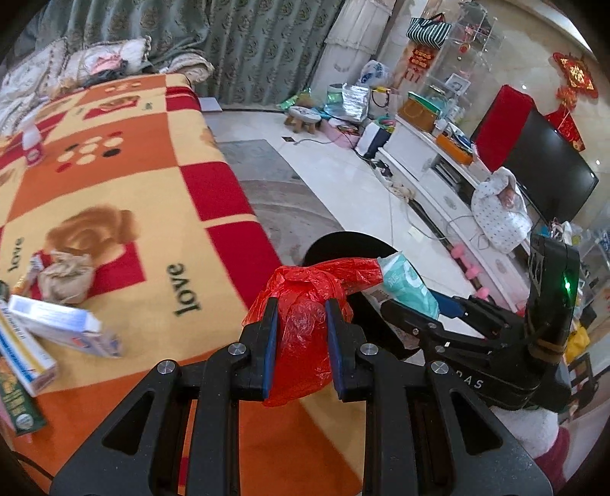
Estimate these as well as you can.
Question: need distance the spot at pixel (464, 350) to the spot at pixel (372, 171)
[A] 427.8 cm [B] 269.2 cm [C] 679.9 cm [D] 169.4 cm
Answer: [D]

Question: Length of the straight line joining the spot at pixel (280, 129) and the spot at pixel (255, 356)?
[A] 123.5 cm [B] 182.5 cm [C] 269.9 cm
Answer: [B]

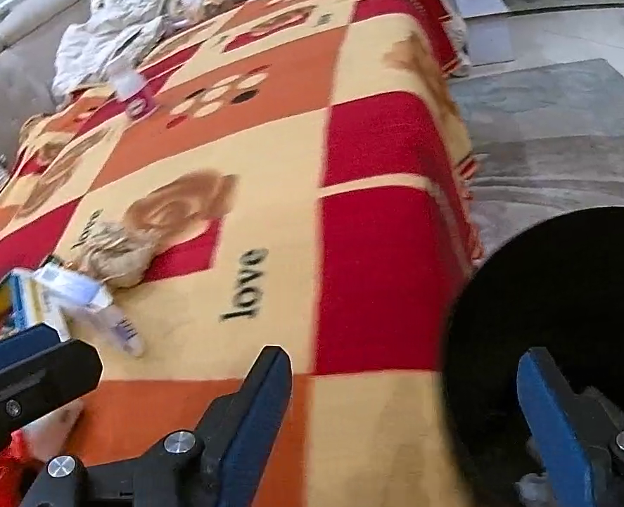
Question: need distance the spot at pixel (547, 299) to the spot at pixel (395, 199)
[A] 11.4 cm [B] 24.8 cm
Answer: [A]

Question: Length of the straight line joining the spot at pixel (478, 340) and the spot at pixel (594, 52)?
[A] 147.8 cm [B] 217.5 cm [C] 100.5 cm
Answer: [A]

